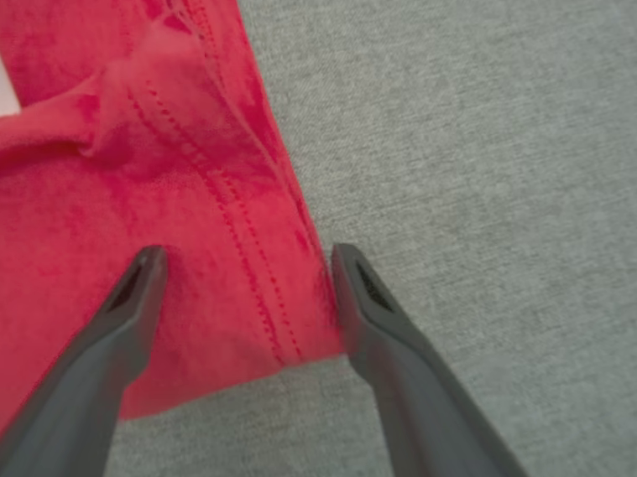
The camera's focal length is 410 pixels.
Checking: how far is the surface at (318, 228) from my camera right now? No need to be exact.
116 millimeters
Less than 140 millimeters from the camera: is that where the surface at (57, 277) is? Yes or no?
Yes
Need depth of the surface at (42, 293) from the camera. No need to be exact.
100 millimeters
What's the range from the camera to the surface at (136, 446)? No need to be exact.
97 millimeters
